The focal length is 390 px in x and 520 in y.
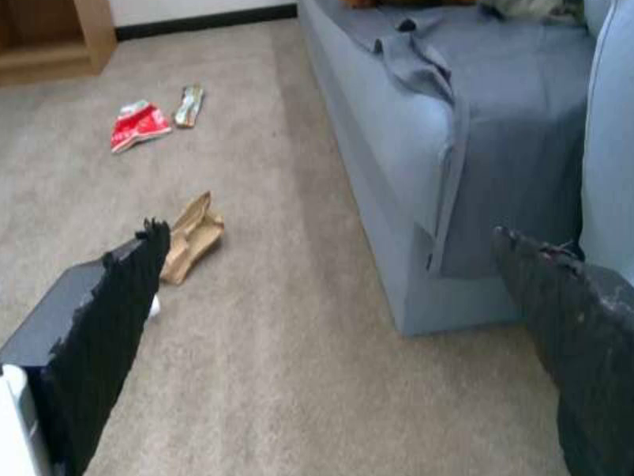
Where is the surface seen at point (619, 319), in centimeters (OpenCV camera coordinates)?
(6.1, 1.2, 8.1)

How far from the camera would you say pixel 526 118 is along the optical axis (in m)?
0.410

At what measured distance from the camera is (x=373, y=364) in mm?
610

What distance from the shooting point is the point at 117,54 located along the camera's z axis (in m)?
1.571

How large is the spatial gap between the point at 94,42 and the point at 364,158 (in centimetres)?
126.1

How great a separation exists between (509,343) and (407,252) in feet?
0.731

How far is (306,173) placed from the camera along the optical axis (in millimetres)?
955

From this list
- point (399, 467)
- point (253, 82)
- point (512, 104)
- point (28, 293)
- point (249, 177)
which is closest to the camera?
point (512, 104)

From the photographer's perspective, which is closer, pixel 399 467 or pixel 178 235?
pixel 399 467

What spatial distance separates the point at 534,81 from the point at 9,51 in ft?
5.859

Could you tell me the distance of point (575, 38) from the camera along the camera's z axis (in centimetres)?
54.7

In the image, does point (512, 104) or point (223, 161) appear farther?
point (223, 161)

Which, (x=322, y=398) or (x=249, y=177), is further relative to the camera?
(x=249, y=177)

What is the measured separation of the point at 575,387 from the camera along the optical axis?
9.3 centimetres

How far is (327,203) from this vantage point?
0.878m

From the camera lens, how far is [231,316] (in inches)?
26.54

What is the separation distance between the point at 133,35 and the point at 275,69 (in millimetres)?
760

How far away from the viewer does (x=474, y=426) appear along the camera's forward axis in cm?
54.6

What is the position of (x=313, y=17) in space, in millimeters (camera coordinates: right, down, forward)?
(-12, -433, 1008)

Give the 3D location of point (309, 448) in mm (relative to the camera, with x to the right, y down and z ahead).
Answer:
(-10, 215, 527)

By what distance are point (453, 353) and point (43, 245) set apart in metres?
0.833

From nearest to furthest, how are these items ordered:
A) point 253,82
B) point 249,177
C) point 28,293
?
point 28,293 → point 249,177 → point 253,82

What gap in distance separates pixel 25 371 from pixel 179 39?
1818 mm
